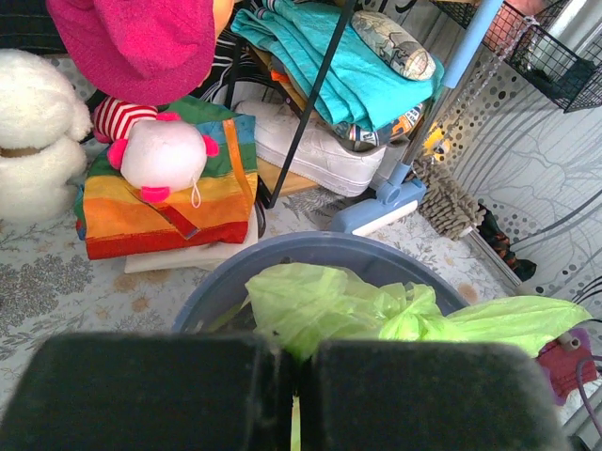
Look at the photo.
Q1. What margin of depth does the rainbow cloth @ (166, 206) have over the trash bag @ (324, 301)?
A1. 42.6 cm.

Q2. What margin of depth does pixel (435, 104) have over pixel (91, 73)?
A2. 9.7 cm.

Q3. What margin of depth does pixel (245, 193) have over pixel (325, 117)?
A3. 11.2 cm.

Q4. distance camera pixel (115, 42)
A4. Close to 36.1 cm.

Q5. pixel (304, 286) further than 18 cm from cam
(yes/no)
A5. no

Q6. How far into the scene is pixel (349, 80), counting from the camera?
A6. It's about 47.3 cm away.

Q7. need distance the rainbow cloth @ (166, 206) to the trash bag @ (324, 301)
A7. 47.5 cm or so.

